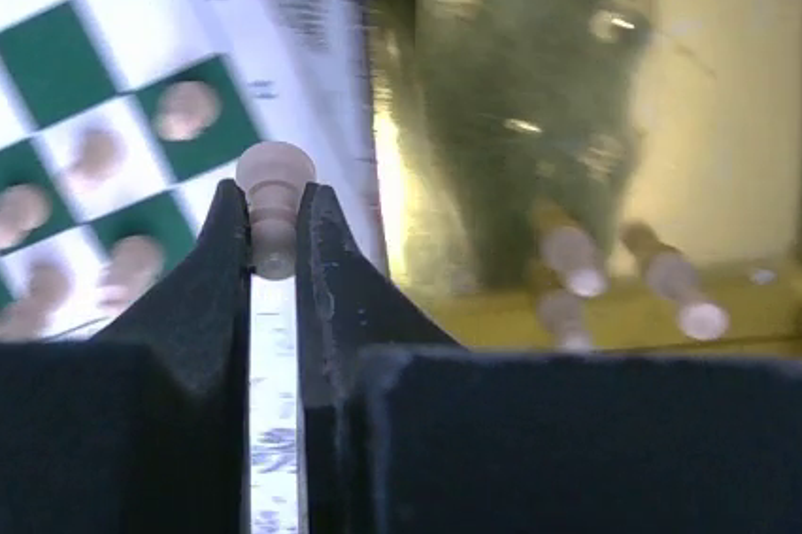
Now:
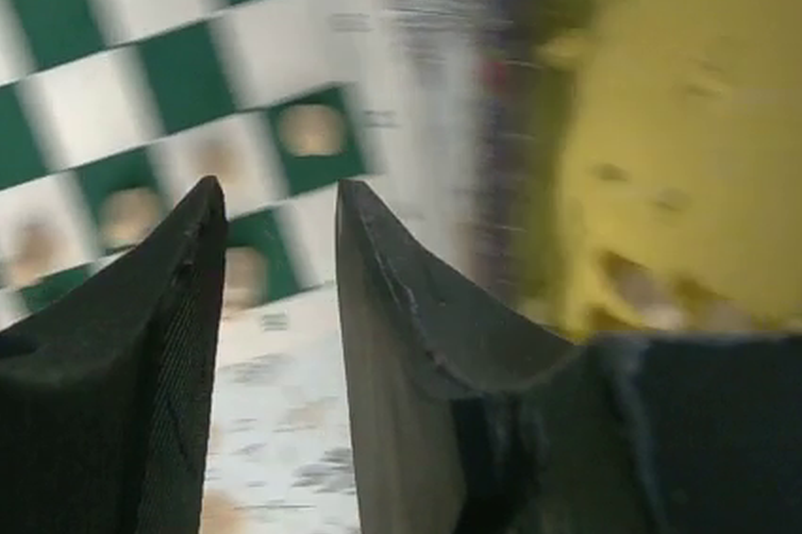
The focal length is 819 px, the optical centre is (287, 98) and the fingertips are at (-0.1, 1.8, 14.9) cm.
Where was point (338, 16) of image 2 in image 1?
out of view
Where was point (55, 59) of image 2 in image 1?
out of view
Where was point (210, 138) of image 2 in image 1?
[86, 127]
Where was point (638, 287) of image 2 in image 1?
[567, 250]
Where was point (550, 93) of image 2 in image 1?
[429, 46]
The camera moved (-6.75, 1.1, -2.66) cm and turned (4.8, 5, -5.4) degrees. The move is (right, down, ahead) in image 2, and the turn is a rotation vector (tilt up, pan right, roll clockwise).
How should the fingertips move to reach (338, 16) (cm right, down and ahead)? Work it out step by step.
In image 1: out of view, so can't triangulate
Depth ≈ 29.1 cm
Right of the camera = (x - centre x) · depth / focal length = (338 - 287) · 29.1 / 819 = 1.8 cm
Down from the camera = (y - centre y) · depth / focal length = (16 - 98) · 29.1 / 819 = -2.9 cm
From the fingertips = (right, down, depth) - fingertips = (1.8, -2.9, 29.1) - (-0.1, 1.8, 14.9) = (1.9, -4.7, 14.2) cm
Between the fingers? no
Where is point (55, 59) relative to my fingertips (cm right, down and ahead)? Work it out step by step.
In image 1: out of view, so can't triangulate
Depth ≈ 29.3 cm
Right of the camera = (x - centre x) · depth / focal length = (55 - 287) · 29.3 / 819 = -8.3 cm
Down from the camera = (y - centre y) · depth / focal length = (59 - 98) · 29.3 / 819 = -1.4 cm
From the fingertips = (right, down, depth) - fingertips = (-8.3, -1.4, 29.3) - (-0.1, 1.8, 14.9) = (-8.2, -3.2, 14.4) cm
Between the fingers? no
